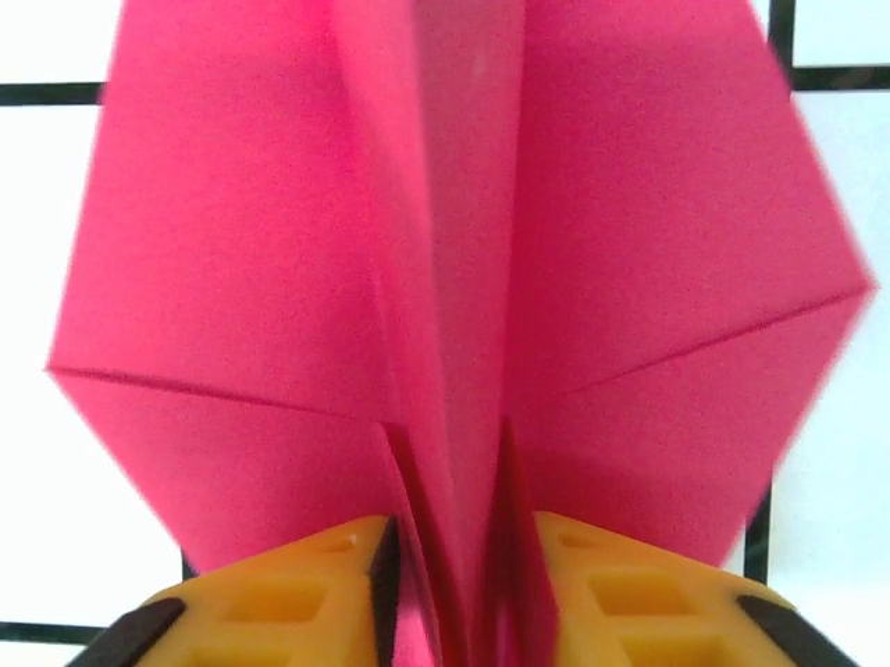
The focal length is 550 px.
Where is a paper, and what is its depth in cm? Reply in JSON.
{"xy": [391, 229], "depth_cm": 8.2}
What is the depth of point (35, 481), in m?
0.102
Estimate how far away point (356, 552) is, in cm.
7.5
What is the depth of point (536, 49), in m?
0.086
